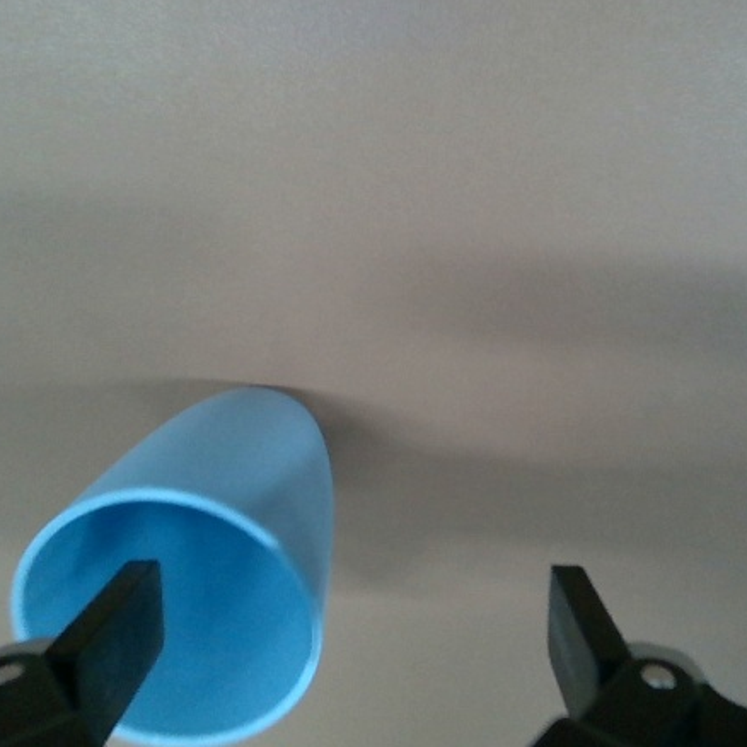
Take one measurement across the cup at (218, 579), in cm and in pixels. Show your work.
True span: about 7.5 cm
Edge pixels: (109, 470), (313, 674)
Apparent span = sqrt((313 - 109)^2 + (674 - 470)^2) = 288 px
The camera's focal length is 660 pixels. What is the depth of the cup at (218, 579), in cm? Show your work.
Depth = focal length * true span / apparent span = 660 * 7.5 / 288 = 17.2 cm
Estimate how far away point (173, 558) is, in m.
0.227
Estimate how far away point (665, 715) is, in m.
0.095
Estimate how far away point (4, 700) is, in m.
0.098
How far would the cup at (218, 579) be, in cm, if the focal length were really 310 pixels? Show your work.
Depth = focal length * true span / apparent span = 310 * 7.5 / 288 = 8.1 cm
